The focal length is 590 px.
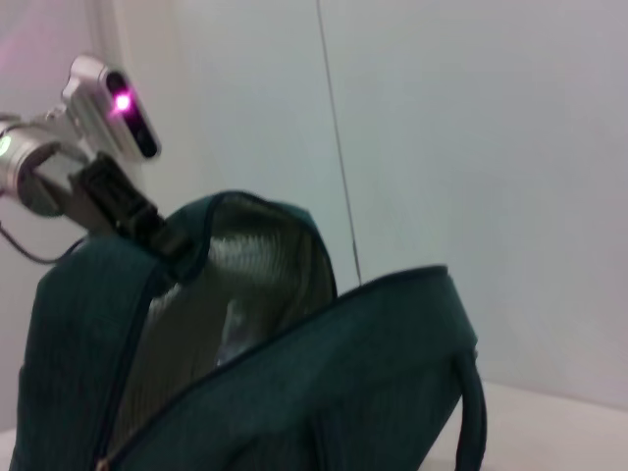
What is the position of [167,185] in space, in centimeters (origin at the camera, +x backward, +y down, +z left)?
(-118.6, -10.2, 30.5)

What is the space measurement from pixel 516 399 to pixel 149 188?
90.7 cm

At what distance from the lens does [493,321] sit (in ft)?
2.03

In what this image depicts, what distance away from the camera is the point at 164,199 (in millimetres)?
1209

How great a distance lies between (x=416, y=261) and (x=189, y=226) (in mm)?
344

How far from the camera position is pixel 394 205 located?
26.94 inches

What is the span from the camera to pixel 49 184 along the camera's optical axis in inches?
17.17

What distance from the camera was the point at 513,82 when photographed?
1.768ft

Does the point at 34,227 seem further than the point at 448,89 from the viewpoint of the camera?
Yes

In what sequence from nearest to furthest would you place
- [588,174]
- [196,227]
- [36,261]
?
[196,227] < [588,174] < [36,261]

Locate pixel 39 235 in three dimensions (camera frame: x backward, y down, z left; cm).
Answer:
(-130.2, -0.5, 61.0)

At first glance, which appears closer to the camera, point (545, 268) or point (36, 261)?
point (545, 268)

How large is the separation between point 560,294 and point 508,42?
0.767ft

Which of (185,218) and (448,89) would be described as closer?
(185,218)

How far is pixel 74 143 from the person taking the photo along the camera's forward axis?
0.49m

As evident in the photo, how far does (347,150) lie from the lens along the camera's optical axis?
2.382 feet

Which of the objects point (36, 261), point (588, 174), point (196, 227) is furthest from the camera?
point (36, 261)

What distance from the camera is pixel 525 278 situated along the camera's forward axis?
57.7 cm

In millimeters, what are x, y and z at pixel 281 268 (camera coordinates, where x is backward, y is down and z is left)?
(-444, 23, 30)

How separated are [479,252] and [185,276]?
333 mm

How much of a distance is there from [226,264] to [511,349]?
1.099 ft

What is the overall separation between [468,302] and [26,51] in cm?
109.0

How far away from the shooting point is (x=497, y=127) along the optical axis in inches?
22.10
